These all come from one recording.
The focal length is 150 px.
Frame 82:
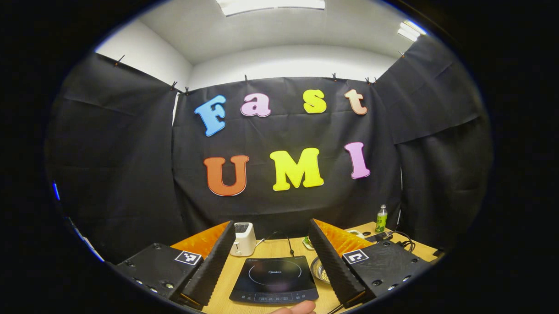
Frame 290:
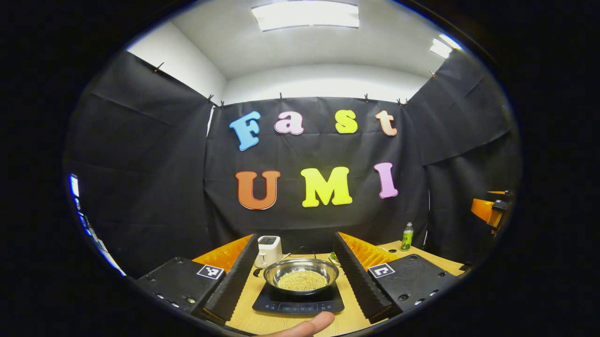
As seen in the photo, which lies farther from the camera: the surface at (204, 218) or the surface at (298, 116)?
The surface at (298, 116), I'd say.
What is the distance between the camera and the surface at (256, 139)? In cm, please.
The depth is 106.5 cm.
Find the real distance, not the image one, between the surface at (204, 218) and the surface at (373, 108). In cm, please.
Somewhere around 168.8 cm.
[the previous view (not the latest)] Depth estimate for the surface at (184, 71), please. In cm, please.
I'd say 153.1 cm.
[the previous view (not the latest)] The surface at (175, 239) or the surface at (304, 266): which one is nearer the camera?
The surface at (304, 266), I think.
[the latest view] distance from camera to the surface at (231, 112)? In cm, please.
I'd estimate 112.9 cm.
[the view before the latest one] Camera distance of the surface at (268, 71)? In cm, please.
It's about 152.4 cm away.
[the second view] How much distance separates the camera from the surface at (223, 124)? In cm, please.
About 109.1 cm from the camera.
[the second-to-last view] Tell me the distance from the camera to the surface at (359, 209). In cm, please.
Close to 84.6 cm.
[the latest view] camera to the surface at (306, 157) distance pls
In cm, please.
The camera is 103.7 cm from the surface at (306, 157).
